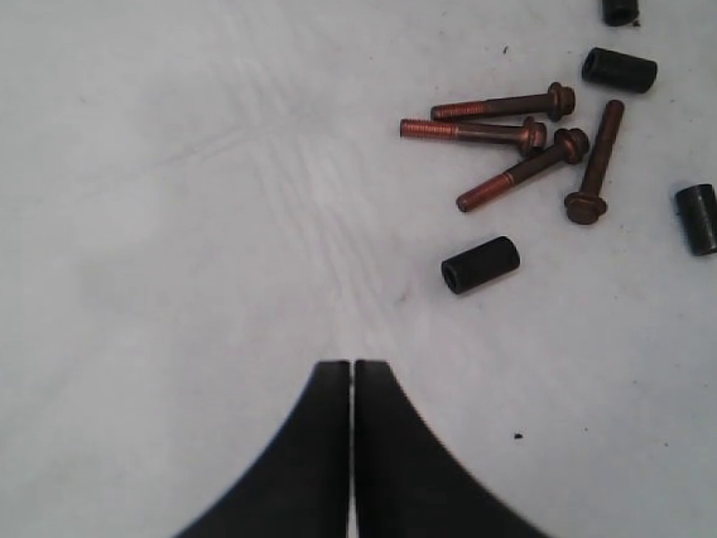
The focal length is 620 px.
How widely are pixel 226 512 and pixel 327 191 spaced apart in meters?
0.239

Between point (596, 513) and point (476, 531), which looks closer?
point (476, 531)

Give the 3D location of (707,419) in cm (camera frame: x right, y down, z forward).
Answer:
(16.2, 7.0, 29.9)

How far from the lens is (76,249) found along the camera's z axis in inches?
11.05

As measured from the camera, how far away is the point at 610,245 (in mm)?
312

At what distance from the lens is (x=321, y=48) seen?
31.6 cm

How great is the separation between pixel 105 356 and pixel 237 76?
0.148 m

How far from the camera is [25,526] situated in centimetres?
25.5

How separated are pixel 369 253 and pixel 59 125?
158 mm

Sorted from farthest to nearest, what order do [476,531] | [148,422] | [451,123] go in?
[451,123]
[148,422]
[476,531]

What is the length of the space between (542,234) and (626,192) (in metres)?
0.051

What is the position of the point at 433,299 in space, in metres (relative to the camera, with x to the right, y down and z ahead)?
(0.035, 0.014, 0.295)

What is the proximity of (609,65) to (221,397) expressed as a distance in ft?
0.813

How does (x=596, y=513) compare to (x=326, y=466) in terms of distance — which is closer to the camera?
(x=326, y=466)

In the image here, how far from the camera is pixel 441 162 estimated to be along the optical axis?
311mm

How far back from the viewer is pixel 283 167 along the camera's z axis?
0.300 meters

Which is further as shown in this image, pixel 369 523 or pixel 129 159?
pixel 129 159

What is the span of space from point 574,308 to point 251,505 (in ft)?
0.846

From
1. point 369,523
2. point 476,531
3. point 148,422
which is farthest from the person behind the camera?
point 148,422

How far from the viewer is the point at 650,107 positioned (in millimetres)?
331

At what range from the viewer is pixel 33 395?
26.6 cm

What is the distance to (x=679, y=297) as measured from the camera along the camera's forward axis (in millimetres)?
310

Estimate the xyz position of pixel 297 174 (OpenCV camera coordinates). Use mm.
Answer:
(-30, -46, 300)
